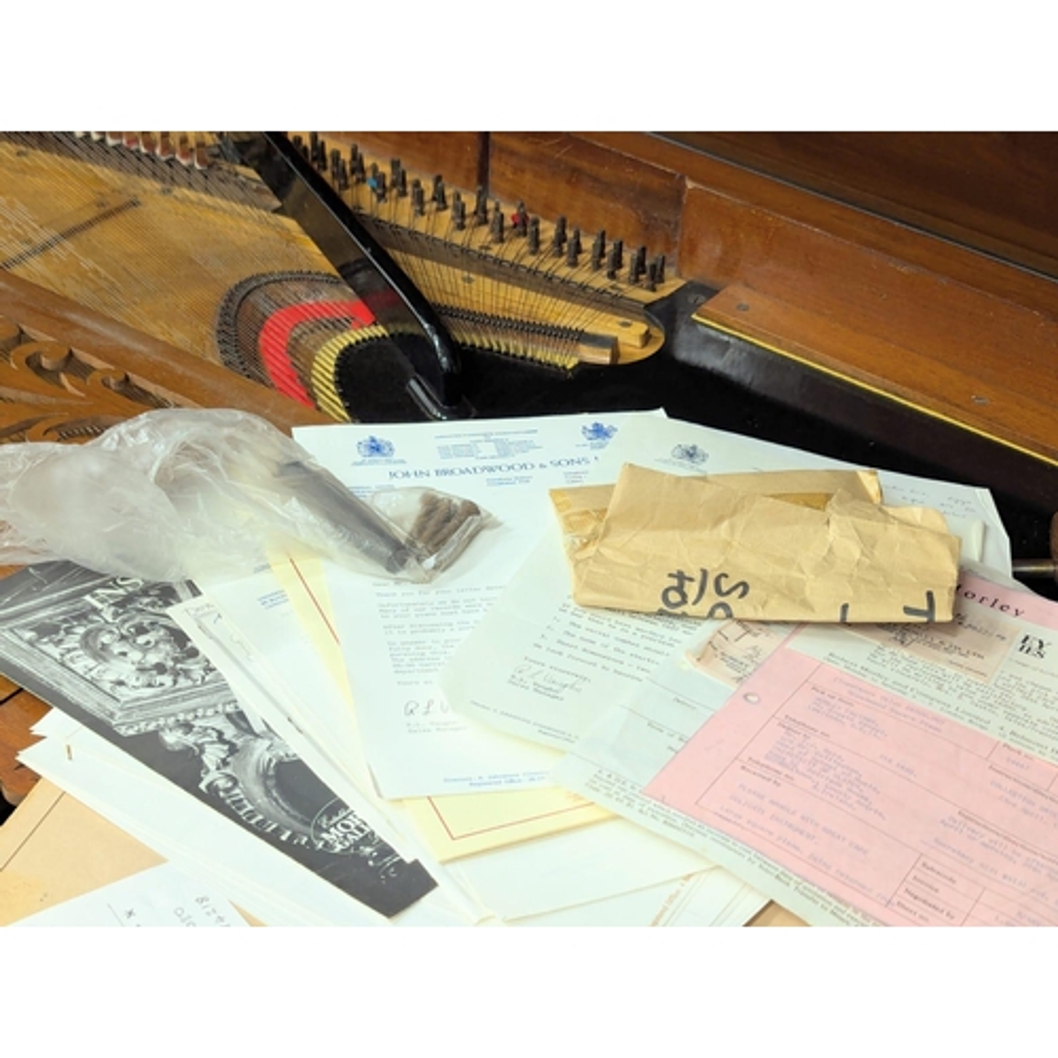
With the brown paper envelope at pixel column 764, row 557 set to zero depth, the spot at pixel column 659, row 191 sits at thirty-five centimetres.
The photocopied page at pixel column 627, row 648 sits one hundred seven centimetres from the camera.
The brown paper envelope at pixel column 764, row 557 and the photocopied page at pixel column 627, row 648 are nine centimetres apart.
For the spot at pixel column 578, row 705 versus the spot at pixel column 81, row 271, closer to the camera is the spot at pixel column 578, row 705.
From the viewpoint of this photo, the spot at pixel column 536, row 559 is one hundred thirteen centimetres away.
As the crow flies, the spot at pixel column 536, row 559 to the spot at pixel column 578, row 705 is twelve centimetres.
The Euclidean distance from the spot at pixel column 81, row 271 to the spot at pixel column 659, row 191 measures forty-one centimetres.
